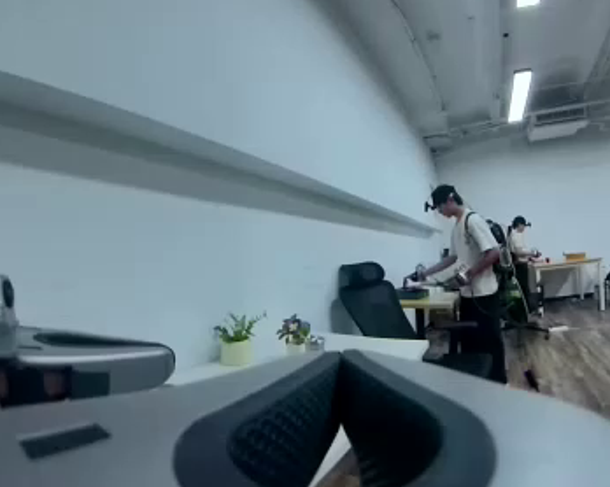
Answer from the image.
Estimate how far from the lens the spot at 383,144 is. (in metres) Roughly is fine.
2.0 meters
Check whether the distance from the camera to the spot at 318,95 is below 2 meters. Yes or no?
Yes
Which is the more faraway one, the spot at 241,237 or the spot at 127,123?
The spot at 241,237
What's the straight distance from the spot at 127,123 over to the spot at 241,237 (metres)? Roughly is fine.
0.6 meters
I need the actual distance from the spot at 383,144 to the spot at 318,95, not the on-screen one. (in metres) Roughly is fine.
1.0 meters
